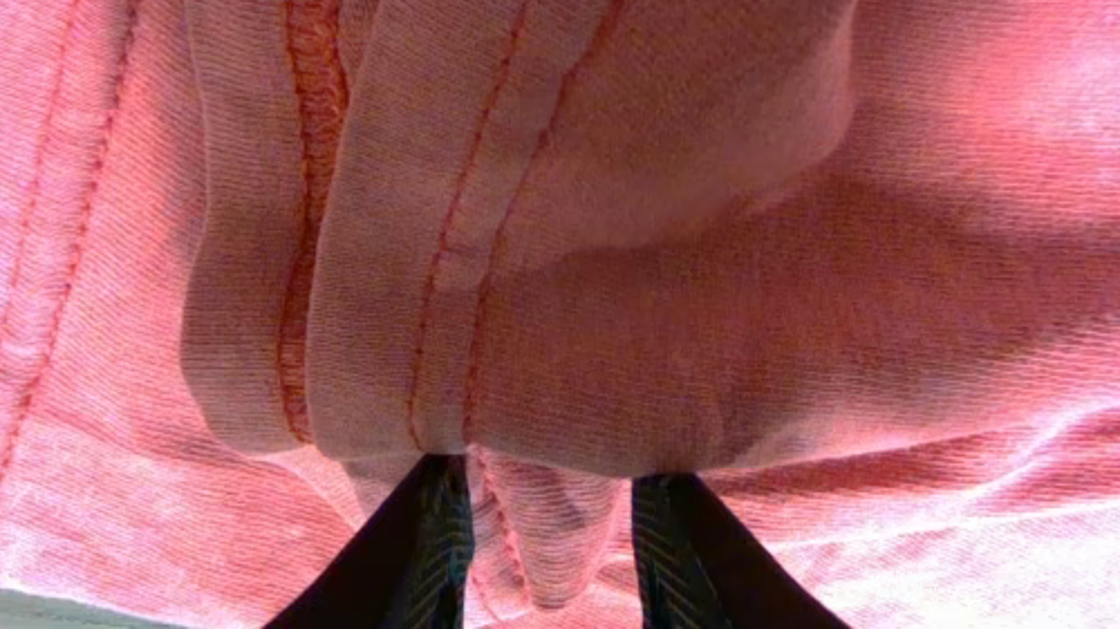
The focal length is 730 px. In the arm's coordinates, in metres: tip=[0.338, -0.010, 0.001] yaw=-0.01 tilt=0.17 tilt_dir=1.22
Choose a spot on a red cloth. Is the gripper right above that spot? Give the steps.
Red cloth: at (594, 151)
Where the gripper would land: (544, 484)
Gap right in the picture ≈ 0.005 m
Gap up in the picture ≈ 0.045 m
Picture right, in the arm's axes = (cos(yaw), sin(yaw)) = (cos(-0.01), sin(-0.01)) = (1.000, -0.010)
Picture up, in the arm's axes = (-sin(yaw), cos(yaw)) = (0.010, 1.000)
Move = gap right * picture right + gap up * picture up = 0.005 * (1.000, -0.010) + 0.045 * (0.010, 1.000) = (0.005, 0.045) m
Target = tip + move = (0.338, -0.010) + (0.005, 0.045) = (0.343, 0.035) m
Length of the move = sqrt(0.005^2 + 0.045^2) = 0.045 m
Lined up (within 0.02 m)? 0.045 >= 0.02, so no
